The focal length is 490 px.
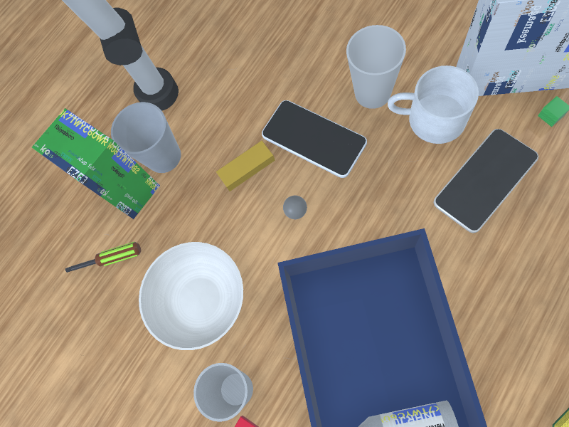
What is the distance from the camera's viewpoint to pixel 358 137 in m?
0.77

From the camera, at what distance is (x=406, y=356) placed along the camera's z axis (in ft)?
2.18

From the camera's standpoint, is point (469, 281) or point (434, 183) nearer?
point (469, 281)

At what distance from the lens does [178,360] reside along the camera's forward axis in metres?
0.71

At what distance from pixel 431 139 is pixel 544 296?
274mm

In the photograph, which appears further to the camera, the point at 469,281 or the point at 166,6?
the point at 166,6

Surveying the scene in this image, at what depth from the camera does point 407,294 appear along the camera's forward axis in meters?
0.69

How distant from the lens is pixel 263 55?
0.85 metres

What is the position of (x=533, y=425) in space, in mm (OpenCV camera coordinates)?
(317, 271, 623)

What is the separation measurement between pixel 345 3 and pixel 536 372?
65.9 centimetres

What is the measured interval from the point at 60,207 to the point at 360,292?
50.9cm

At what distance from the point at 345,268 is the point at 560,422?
329 mm

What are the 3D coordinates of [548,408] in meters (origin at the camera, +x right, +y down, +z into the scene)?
(0.339, 0.250, 0.627)

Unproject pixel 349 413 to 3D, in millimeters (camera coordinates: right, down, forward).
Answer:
(87, 267, 654)

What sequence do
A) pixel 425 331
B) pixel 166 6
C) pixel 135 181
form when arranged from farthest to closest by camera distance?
pixel 166 6
pixel 135 181
pixel 425 331

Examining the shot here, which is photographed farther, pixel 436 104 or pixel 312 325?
pixel 436 104

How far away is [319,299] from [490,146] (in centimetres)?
34.6

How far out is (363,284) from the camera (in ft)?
2.31

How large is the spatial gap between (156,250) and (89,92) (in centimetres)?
33.1

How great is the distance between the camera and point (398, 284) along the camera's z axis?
0.70 m

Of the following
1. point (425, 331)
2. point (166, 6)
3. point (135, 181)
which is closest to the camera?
point (425, 331)

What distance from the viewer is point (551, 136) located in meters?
0.74

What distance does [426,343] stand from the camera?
667mm
